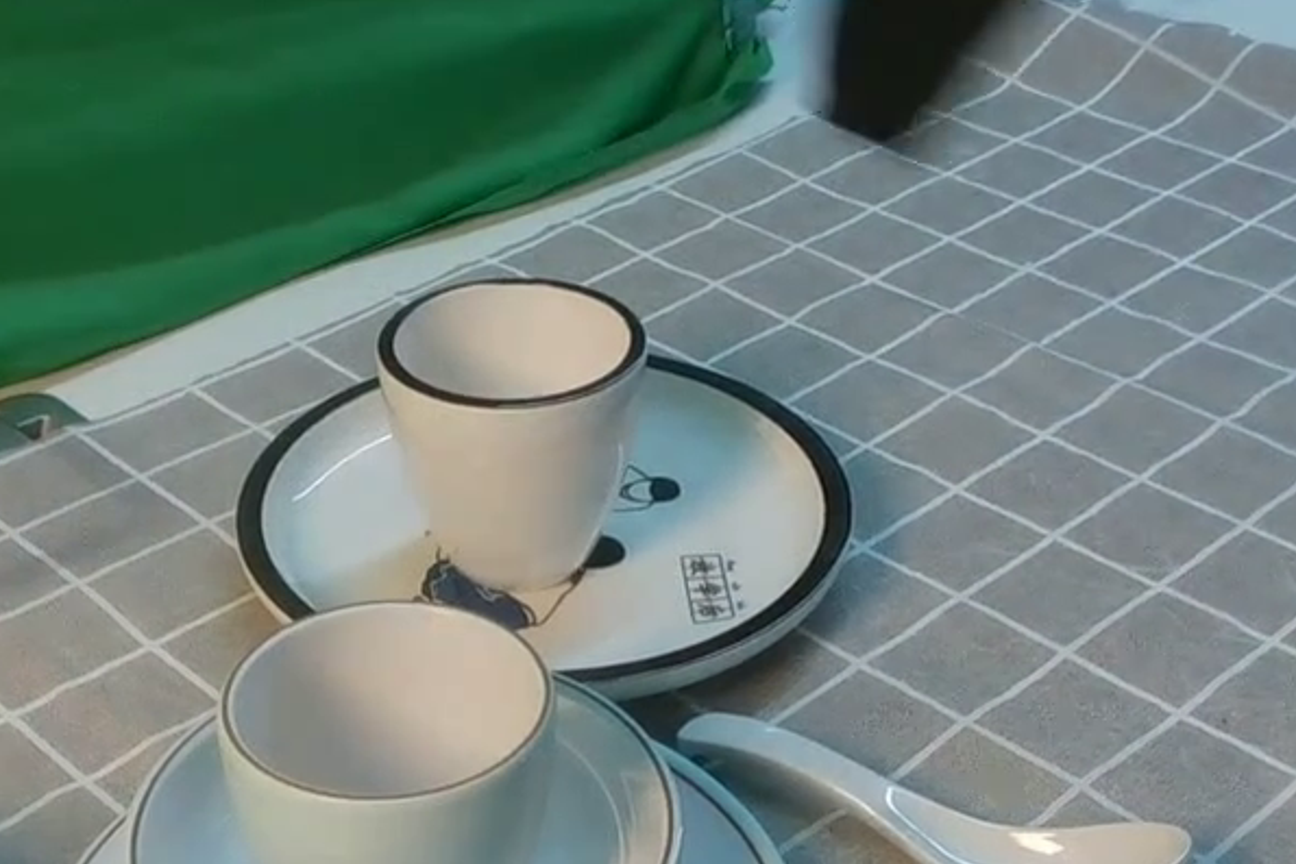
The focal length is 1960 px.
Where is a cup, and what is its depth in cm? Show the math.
Pixel: (510, 353)
Endpoints: (470, 577), (523, 279)
Size in pixels = sqrt((523 - 470)^2 + (577 - 279)^2) = 303 px
Physical size ≈ 9.1 cm
Depth = focal length * physical size / size in pixels = 1960 * 9.1 / 303 = 58.9 cm
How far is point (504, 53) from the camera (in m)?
0.807
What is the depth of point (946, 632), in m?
0.595
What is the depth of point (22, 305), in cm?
70.0
